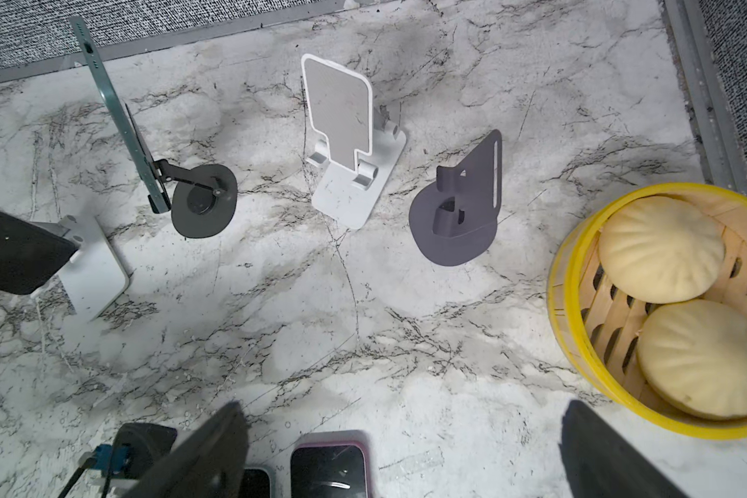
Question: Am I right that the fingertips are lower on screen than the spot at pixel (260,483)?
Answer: No.

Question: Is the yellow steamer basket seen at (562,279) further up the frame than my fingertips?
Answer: Yes.

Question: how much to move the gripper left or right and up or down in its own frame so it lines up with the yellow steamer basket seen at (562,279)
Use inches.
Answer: To center the yellow steamer basket seen at (562,279) on the tool axis, the gripper moves 5.0 in right and 2.5 in down.

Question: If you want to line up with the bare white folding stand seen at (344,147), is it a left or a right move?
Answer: Looks like left.

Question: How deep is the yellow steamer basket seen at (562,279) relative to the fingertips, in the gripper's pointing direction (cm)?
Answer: Close to 15.7 cm.

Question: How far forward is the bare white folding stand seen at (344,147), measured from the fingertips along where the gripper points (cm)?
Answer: The bare white folding stand seen at (344,147): 24.3 cm.

